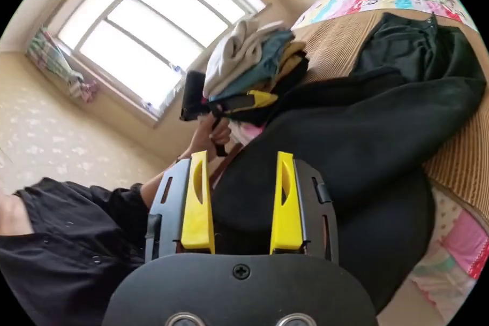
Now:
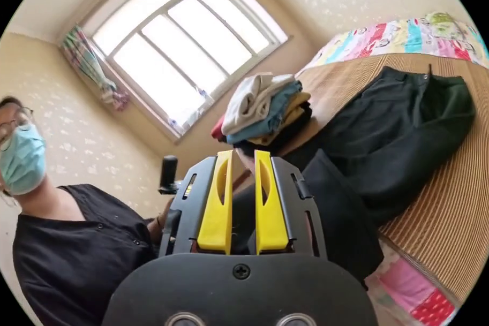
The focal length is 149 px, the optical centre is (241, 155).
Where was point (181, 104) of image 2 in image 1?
[156, 84]
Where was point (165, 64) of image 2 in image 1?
[134, 45]
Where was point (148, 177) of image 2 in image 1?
[128, 169]
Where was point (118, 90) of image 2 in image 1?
[85, 80]
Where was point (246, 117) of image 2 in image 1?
[233, 63]
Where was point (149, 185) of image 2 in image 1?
[129, 177]
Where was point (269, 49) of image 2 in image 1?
[246, 18]
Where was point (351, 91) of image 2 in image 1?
[349, 40]
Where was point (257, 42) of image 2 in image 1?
[233, 12]
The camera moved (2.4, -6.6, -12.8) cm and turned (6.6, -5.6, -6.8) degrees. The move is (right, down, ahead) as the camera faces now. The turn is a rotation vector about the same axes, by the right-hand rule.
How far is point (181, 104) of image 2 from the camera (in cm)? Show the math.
Same point in image 1: (156, 84)
Lens distortion: too large to triangulate
Depth ≈ 155.7 cm
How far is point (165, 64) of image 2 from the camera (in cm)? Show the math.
Same point in image 1: (134, 45)
Lens distortion: too large to triangulate
Depth ≈ 139.7 cm
